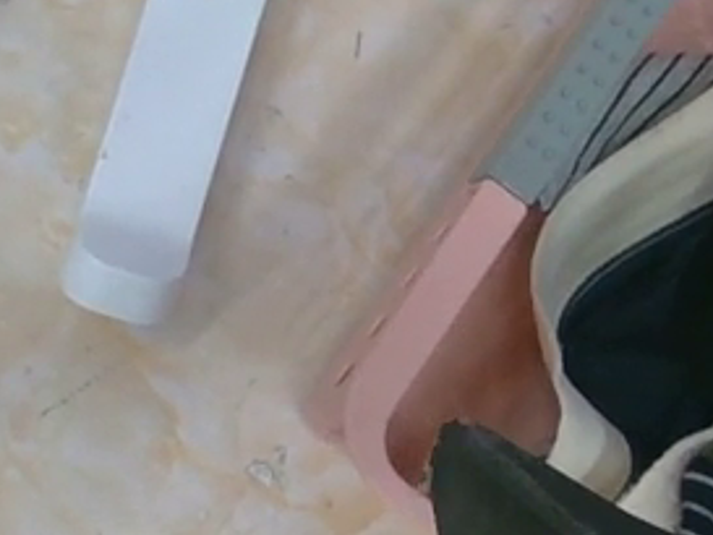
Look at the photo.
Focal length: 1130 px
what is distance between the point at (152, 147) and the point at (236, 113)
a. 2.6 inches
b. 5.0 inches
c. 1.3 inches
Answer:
c
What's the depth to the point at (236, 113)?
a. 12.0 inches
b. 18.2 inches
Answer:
a
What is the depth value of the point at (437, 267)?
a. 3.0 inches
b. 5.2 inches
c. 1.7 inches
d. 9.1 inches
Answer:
d
